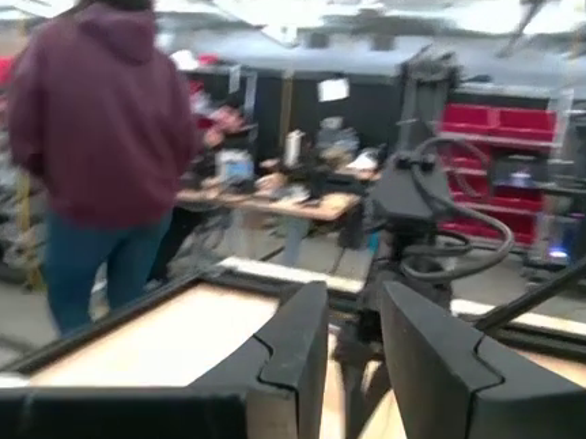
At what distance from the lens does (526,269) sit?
12.537ft

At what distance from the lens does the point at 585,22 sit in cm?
382.8

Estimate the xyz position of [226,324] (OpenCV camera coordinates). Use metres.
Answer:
(-0.101, 0.160, 0.676)

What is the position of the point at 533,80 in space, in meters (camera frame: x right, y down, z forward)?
(2.283, -1.316, 4.056)

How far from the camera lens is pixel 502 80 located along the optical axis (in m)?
4.16

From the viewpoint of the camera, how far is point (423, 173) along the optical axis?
1.231ft

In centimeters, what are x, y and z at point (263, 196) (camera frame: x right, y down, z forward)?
(-15.2, -11.9, 230.4)

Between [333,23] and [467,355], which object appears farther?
[333,23]

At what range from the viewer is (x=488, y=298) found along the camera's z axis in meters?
3.29

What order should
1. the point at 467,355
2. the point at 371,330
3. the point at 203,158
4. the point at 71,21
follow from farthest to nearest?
the point at 203,158 > the point at 71,21 > the point at 371,330 > the point at 467,355

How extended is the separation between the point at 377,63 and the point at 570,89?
6.172 ft

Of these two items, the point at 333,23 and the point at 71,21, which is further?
the point at 333,23

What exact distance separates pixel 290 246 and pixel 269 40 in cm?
329.3

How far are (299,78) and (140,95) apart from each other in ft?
12.31

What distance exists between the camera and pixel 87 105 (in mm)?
1206

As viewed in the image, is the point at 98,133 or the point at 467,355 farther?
the point at 98,133

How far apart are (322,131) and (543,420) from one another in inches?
189.16

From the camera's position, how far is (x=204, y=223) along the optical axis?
3186 mm

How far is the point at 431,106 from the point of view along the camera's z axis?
0.52 meters

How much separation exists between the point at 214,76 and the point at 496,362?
514.0 centimetres

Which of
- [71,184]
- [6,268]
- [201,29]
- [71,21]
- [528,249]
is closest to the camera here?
[71,21]

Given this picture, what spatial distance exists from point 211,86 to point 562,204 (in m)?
3.67

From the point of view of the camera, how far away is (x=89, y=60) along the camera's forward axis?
3.893 feet
